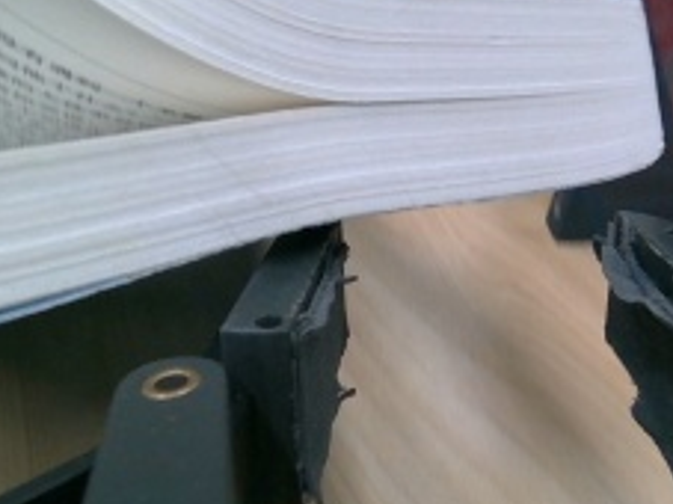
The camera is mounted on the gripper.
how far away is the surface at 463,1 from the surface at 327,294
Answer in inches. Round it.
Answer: 3 inches.
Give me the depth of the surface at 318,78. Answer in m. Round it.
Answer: 0.11 meters.
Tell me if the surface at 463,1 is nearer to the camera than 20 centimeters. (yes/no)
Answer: Yes.
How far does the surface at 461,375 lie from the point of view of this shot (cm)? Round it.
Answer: 22 centimeters.
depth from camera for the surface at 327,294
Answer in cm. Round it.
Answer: 9 centimeters.
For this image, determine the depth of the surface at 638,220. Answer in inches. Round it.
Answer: 4 inches.
